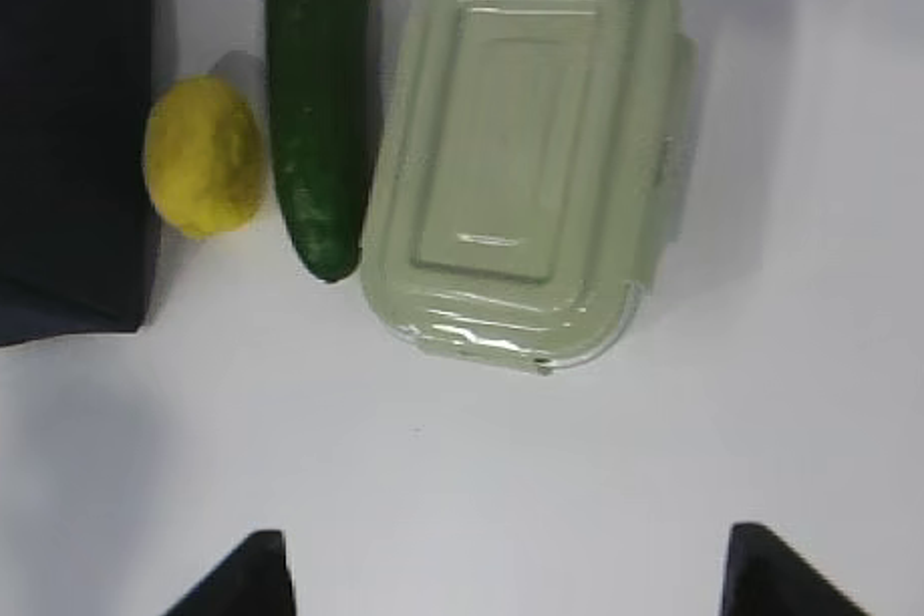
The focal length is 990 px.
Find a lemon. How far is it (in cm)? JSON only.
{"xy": [208, 154], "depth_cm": 41.1}
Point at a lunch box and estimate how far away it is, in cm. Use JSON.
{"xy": [526, 141], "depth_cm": 33.2}
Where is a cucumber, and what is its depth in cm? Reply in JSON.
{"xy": [319, 91], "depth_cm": 39.4}
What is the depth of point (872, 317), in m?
0.344
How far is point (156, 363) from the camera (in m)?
0.460
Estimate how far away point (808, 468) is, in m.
0.346
